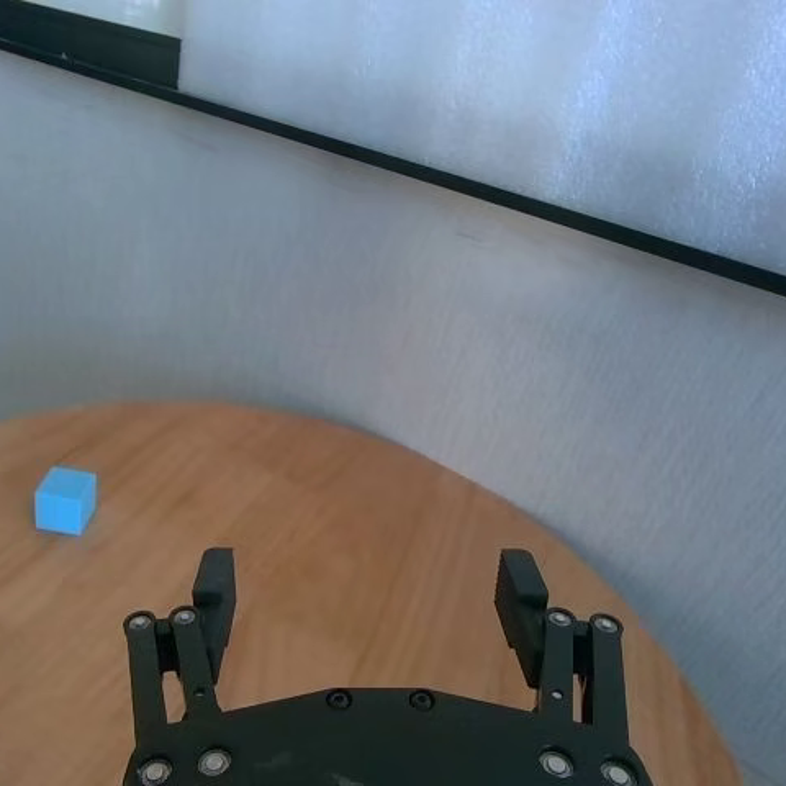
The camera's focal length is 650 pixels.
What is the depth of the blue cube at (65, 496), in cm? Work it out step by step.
Actual size ≈ 4.3 cm
Edges: (59, 533), (71, 468)
Apparent size = sqrt((71 - 59)^2 + (533 - 468)^2) = 66 px
Depth = focal length * actual size / apparent size = 650 * 4.3 / 66 = 42.3 cm
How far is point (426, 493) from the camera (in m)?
0.553
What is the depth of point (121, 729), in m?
0.322
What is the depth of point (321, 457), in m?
0.571
